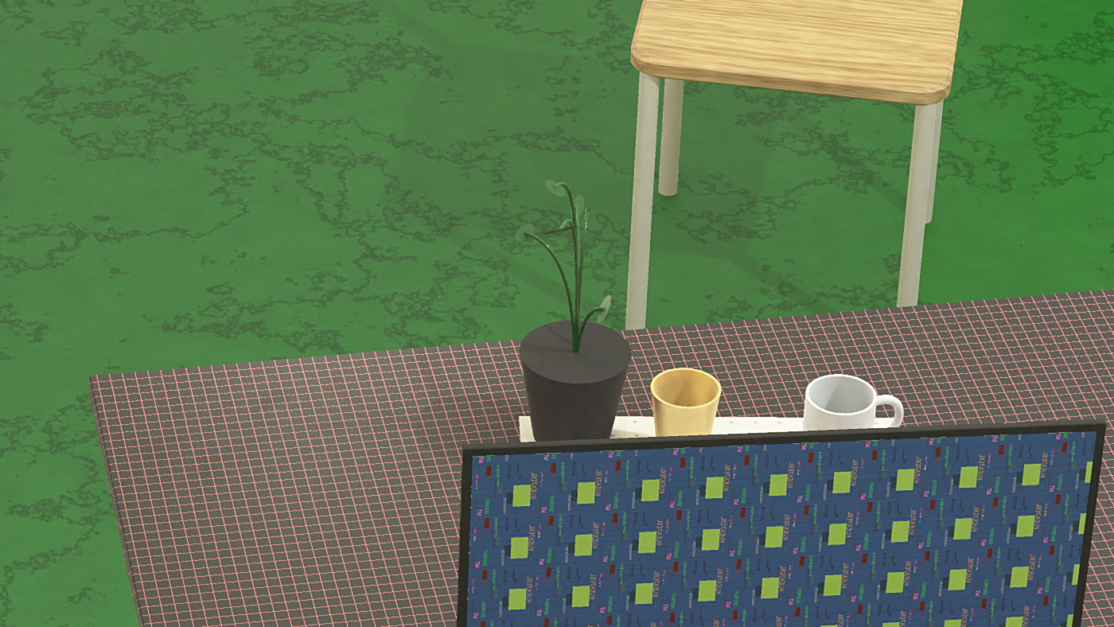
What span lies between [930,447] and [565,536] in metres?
0.355

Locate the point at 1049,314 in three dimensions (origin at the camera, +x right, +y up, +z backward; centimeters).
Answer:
(57.6, -0.1, -544.1)

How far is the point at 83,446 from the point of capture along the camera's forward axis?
20.754 ft

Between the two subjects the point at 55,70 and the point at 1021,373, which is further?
the point at 55,70

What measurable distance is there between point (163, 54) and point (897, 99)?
4.560 feet

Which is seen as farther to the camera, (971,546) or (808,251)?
(808,251)

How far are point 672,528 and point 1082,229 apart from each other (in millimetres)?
2574

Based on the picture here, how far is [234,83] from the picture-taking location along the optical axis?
7132 mm

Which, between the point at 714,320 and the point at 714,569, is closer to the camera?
the point at 714,569

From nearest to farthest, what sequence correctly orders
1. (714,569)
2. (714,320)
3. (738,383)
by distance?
(714,569), (738,383), (714,320)

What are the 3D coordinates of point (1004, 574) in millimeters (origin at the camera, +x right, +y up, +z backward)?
(432, -252, -4494)

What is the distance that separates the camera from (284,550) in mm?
5004

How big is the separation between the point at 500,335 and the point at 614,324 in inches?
6.58

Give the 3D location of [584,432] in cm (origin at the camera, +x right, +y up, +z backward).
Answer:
(3.0, -13.1, -514.2)

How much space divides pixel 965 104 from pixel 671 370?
2.106 meters

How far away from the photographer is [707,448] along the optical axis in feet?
14.324

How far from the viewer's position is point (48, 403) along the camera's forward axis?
6.407 metres

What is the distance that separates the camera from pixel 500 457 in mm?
4343

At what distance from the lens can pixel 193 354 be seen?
6520 mm

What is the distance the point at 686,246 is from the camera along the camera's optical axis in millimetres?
6800

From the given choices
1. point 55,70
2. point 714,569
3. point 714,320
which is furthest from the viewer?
point 55,70

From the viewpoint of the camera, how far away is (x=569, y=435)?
5.143 metres

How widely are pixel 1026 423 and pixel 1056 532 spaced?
0.133 metres
